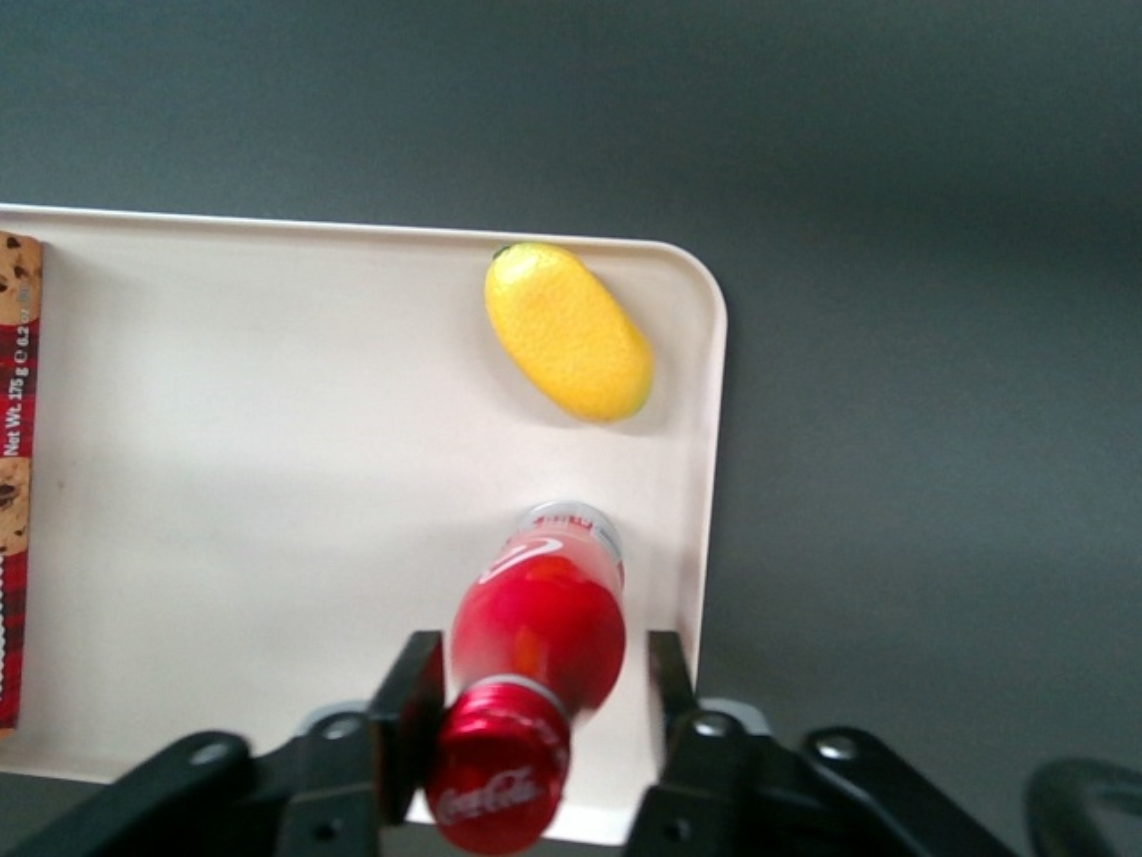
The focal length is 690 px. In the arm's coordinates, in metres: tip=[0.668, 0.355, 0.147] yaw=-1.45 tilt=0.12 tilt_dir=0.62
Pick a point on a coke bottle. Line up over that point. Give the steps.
Coke bottle: pixel (536, 643)
Where the gripper would land: (536, 665)
Gap right in the picture ≈ 0.000 m
Gap up in the picture ≈ 0.005 m
Picture right, in the arm's axes = (cos(yaw), sin(yaw)) = (cos(-1.45), sin(-1.45)) = (0.121, -0.993)
Picture up, in the arm's axes = (-sin(yaw), cos(yaw)) = (0.993, 0.121)
Move = gap right × picture right + gap up × picture up = 0.000 × (0.121, -0.993) + 0.005 × (0.993, 0.121) = (0.005, 0.001) m
Goal = tip + move = (0.668, 0.355) + (0.005, 0.001) = (0.673, 0.356) m
Length of the move = √(0.005² + 0.001²) = 0.005 m
Lined up before moving (within 0.02 m)? 0.005 < 0.02, so yes
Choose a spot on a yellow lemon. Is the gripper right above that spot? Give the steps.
Yellow lemon: pixel (568, 332)
Where the gripper would land: (536, 665)
Gap right in the picture ≈ 0.000 m
Gap up in the picture ≈ 0.088 m
Picture right, in the arm's axes = (cos(yaw), sin(yaw)) = (cos(-1.45), sin(-1.45)) = (0.121, -0.993)
Picture up, in the arm's axes = (-sin(yaw), cos(yaw)) = (0.993, 0.121)
Move = gap right × picture right + gap up × picture up = 0.000 × (0.121, -0.993) + 0.088 × (0.993, 0.121) = (0.087, 0.011) m
Goal = tip + move = (0.668, 0.355) + (0.087, 0.011) = (0.755, 0.366) m
Length of the move = √(0.087² + 0.011²) = 0.088 m
Lined up (within 0.02 m)? 0.088 ≥ 0.02, so no
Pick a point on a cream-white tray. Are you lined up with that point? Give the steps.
Cream-white tray: pixel (268, 447)
Where the gripper would land: (536, 665)
Gap right in the picture ≈ -0.146 m
Gap up in the picture ≈ 0.044 m
Picture right, in the arm's axes = (cos(yaw), sin(yaw)) = (cos(-1.45), sin(-1.45)) = (0.121, -0.993)
Picture up, in the arm's axes = (-sin(yaw), cos(yaw)) = (0.993, 0.121)
Move = gap right × picture right + gap up × picture up = -0.146 × (0.121, -0.993) + 0.044 × (0.993, 0.121) = (0.026, 0.150) m
Goal = tip + move = (0.668, 0.355) + (0.026, 0.150) = (0.694, 0.505) m
Length of the move = √(0.026² + 0.150²) = 0.152 m
Lined up (within 0.02 m)? 0.152 ≥ 0.02, so no
